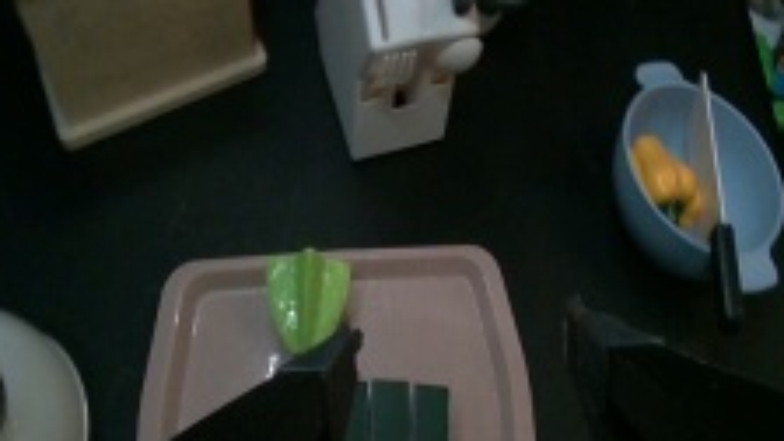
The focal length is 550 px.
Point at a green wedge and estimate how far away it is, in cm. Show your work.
Pixel: (313, 302)
Edge pixels: (271, 302), (344, 302)
Span in the image = 344 - 271 = 73 px
Real span ≈ 4.1 cm
Distance from the camera = focal length · real span / span in the image = 550 · 4.1 / 73 = 30.9 cm
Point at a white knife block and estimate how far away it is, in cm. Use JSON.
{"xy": [418, 22], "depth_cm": 31.8}
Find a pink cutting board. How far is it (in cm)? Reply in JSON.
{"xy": [477, 330], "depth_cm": 35.4}
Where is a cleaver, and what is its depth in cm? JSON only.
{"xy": [712, 162], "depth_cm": 37.8}
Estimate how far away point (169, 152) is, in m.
0.375
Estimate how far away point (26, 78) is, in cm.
38.1
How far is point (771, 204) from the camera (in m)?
0.389
